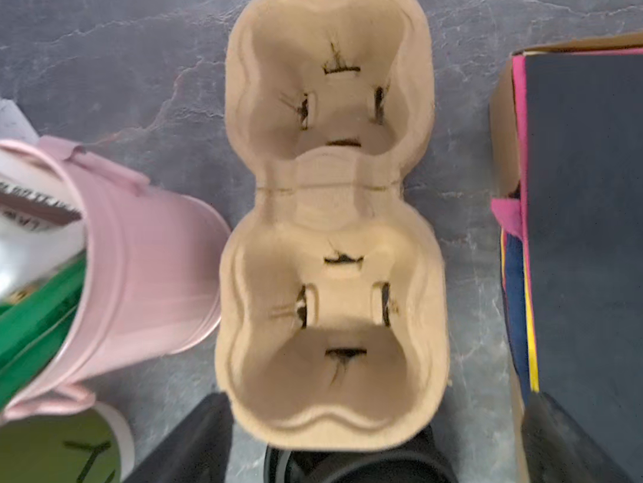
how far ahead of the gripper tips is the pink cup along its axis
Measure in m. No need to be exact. It's 0.09 meters.
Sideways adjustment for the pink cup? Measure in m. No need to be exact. Roughly 0.10 meters to the left for the pink cup.
